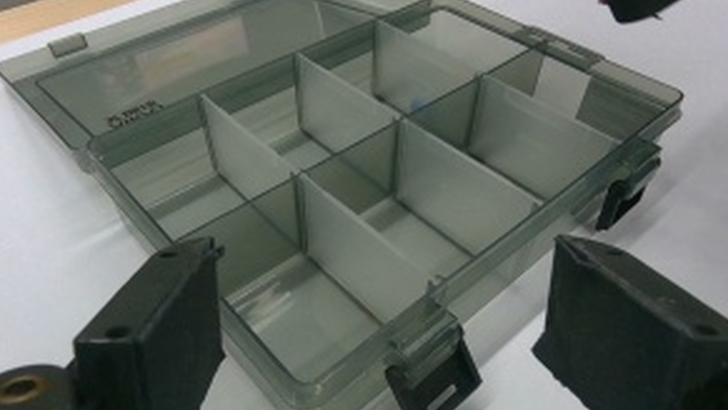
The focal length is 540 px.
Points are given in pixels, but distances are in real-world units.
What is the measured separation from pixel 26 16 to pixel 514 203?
0.386 m

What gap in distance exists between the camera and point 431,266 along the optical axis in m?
0.209

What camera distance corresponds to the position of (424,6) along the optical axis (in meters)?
0.279

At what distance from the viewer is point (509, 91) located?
22.2cm

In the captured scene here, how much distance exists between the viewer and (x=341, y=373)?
135 mm

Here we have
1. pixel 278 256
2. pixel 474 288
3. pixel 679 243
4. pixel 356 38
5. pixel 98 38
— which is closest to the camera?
pixel 474 288

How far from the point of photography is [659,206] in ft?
0.791

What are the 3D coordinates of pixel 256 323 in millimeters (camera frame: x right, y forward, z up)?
(-38, 187, -42)

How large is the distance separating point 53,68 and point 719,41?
0.400 m

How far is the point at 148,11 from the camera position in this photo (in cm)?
35.4

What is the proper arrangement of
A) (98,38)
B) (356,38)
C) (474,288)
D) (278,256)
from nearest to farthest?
1. (474,288)
2. (278,256)
3. (356,38)
4. (98,38)

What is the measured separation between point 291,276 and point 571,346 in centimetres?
12.7

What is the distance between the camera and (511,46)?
26.2 cm

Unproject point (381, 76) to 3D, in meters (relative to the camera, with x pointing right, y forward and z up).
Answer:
(0.008, 0.274, 0.063)

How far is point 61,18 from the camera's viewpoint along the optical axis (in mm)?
391

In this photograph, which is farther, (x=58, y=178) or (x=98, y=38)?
(x=98, y=38)

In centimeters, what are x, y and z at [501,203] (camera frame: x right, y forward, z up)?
(4.7, 18.9, 0.0)

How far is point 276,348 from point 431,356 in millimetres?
58

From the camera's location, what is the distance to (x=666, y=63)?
0.333 meters

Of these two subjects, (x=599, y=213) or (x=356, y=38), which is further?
(x=356, y=38)

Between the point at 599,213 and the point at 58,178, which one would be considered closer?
the point at 599,213

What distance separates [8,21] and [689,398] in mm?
460

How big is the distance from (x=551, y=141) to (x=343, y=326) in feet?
0.357
